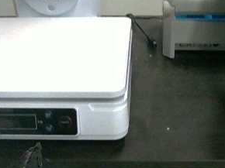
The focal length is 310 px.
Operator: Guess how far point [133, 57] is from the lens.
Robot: roughly 66.6 centimeters
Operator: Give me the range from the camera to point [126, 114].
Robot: roughly 40.9 centimeters
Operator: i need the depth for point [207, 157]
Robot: roughly 39.8 centimeters
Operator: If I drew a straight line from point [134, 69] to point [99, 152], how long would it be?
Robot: roughly 25.0 centimeters
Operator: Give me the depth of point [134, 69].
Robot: roughly 62.5 centimeters
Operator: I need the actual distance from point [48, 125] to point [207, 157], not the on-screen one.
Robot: roughly 20.7 centimeters
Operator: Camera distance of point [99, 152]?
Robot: roughly 41.4 centimeters
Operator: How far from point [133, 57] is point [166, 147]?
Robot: roughly 28.7 centimeters
